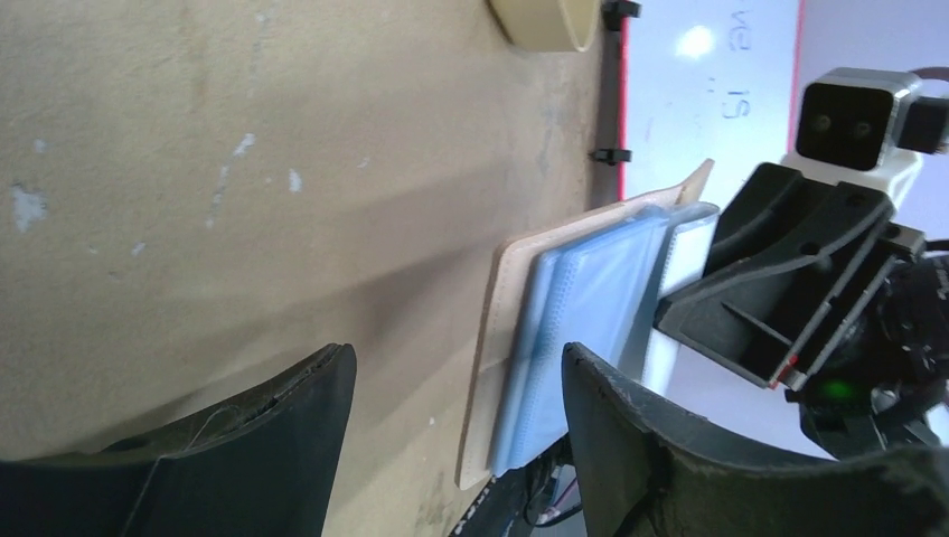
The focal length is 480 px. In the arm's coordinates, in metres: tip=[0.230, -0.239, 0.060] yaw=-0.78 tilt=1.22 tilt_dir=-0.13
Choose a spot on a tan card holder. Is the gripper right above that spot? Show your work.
Tan card holder: at (500, 324)
Where the gripper would land: (456, 354)
Gap right in the image ~ 0.002 m
Gap up in the image ~ 0.011 m
Image right, in the arm's axes = (cos(yaw), sin(yaw)) = (cos(-0.78), sin(-0.78)) = (0.711, -0.703)
Image up, in the arm's axes = (-sin(yaw), cos(yaw)) = (0.703, 0.711)
Move = gap right * image right + gap up * image up = 0.002 * (0.711, -0.703) + 0.011 * (0.703, 0.711) = (0.009, 0.006) m
Goal = tip + move = (0.230, -0.239) + (0.009, 0.006) = (0.239, -0.233) m
Length of the move = sqrt(0.009**2 + 0.006**2) = 0.011 m
Lined up (within 0.02 m)? 0.011 < 0.02, so yes
